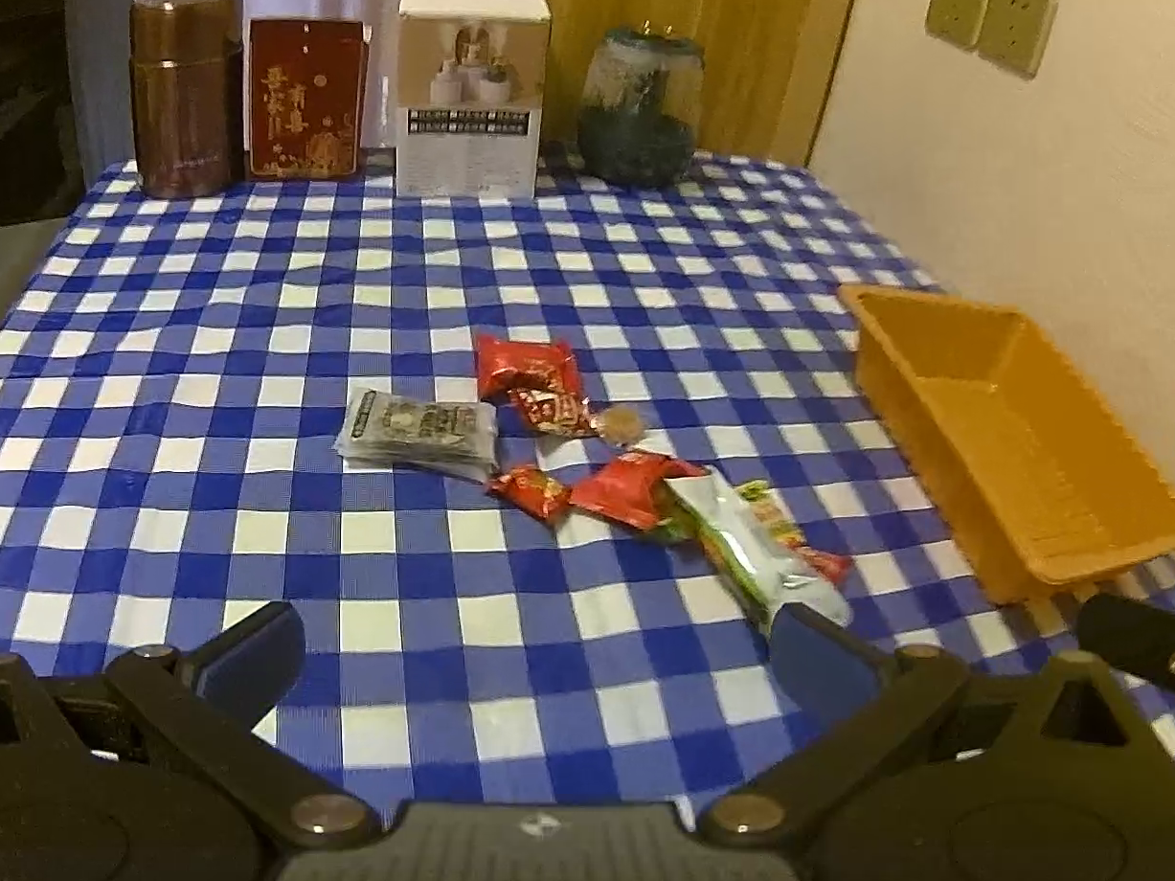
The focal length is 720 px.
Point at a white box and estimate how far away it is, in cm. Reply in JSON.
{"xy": [471, 93], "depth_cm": 58.8}
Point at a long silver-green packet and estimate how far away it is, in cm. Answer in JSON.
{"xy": [758, 560], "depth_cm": 33.0}
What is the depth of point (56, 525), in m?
0.317
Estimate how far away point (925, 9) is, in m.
0.600
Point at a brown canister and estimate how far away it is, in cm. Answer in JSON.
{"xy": [187, 93], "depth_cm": 54.3}
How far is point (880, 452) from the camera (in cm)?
44.7
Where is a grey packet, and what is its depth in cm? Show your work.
Location: (419, 435)
Endpoints: (344, 422), (495, 444)
Size in pixels = √((495 - 344)² + (444 - 422)²) = 153 px
Physical size ≈ 8.5 cm
Depth = focal length × physical size / size in pixels = 720 × 8.5 / 153 = 40.0 cm
